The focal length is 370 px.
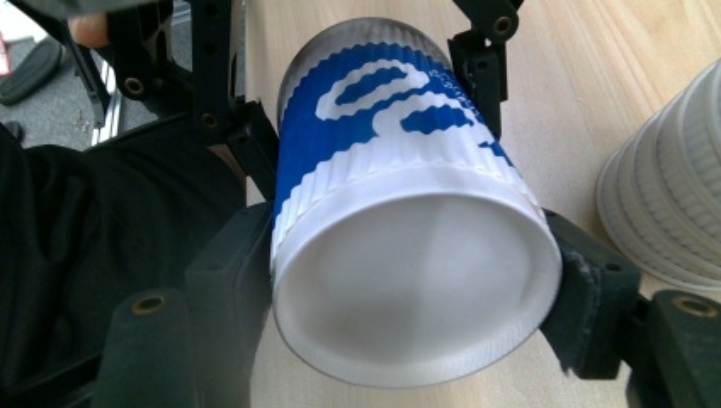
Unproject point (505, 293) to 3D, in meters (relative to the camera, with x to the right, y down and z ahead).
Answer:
(0.029, 0.018, 0.073)

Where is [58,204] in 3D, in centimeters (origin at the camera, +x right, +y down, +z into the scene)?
(-21.4, 0.1, 26.1)

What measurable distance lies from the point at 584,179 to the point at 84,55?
1232mm

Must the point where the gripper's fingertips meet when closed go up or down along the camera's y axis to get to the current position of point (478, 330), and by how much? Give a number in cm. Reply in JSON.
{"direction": "down", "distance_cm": 2.0}

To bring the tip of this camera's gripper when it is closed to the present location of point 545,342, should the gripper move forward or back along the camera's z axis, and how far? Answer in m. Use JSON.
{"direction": "forward", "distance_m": 0.050}

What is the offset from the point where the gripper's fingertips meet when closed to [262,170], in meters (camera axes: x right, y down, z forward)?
(-0.042, -0.018, 0.015)

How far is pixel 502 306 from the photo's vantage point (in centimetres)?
7.5

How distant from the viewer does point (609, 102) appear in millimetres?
193

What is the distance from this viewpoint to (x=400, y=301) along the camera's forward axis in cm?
7.2

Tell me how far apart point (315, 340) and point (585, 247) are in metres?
0.057

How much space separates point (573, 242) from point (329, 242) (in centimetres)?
5.0

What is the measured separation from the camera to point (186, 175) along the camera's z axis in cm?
30.6

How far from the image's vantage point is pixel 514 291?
73 mm

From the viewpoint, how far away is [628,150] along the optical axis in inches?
6.21

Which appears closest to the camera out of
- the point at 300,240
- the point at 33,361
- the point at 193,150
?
the point at 300,240

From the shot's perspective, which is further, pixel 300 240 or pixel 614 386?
pixel 614 386

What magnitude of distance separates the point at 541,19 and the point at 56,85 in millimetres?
1344

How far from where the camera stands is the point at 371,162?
63mm

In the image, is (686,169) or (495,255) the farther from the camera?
(686,169)

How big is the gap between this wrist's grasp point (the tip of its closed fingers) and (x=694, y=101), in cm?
10.6

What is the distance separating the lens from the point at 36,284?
0.221 m

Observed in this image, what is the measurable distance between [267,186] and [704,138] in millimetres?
139

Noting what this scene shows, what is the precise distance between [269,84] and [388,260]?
0.199 m

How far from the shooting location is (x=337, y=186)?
0.204 ft

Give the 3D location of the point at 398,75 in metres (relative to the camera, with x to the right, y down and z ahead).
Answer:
(0.008, -0.027, 0.079)

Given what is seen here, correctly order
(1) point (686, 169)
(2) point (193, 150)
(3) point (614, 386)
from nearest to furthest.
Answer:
(1) point (686, 169) < (3) point (614, 386) < (2) point (193, 150)

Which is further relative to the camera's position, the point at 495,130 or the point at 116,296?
the point at 116,296
